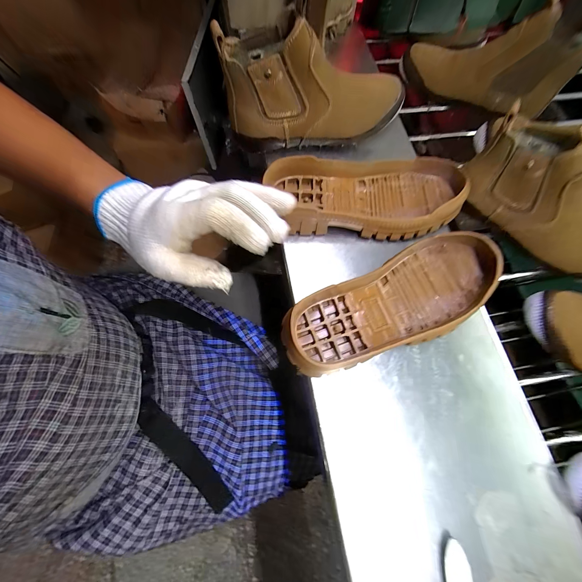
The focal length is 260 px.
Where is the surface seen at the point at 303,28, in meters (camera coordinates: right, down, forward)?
(0.014, -0.281, 0.276)

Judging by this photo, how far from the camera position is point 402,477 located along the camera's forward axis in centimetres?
26.4

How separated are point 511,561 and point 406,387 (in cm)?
17.4

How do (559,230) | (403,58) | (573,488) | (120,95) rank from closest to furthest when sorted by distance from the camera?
1. (573,488)
2. (559,230)
3. (403,58)
4. (120,95)

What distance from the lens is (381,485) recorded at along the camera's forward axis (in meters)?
0.263

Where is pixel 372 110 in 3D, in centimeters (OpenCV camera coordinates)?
(11.6, -25.8, 36.7)

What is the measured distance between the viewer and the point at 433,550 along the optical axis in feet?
0.800

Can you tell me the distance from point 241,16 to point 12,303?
55.2cm

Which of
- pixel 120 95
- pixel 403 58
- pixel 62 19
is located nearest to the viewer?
pixel 403 58

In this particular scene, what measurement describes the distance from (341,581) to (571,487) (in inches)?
33.31

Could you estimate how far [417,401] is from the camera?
286mm

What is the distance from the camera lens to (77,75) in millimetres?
1179

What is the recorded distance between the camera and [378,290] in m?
0.313

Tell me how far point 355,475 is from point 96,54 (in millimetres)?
1734

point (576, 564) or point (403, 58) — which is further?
point (403, 58)

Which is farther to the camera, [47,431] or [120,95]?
[120,95]

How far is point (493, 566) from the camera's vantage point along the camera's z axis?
0.793ft

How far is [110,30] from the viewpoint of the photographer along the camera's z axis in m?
1.065

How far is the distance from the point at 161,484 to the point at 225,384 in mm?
141

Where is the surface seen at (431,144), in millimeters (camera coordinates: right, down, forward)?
(266, -278, 487)

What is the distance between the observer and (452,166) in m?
0.363

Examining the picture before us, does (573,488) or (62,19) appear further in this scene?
(62,19)

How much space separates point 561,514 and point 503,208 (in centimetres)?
35.7
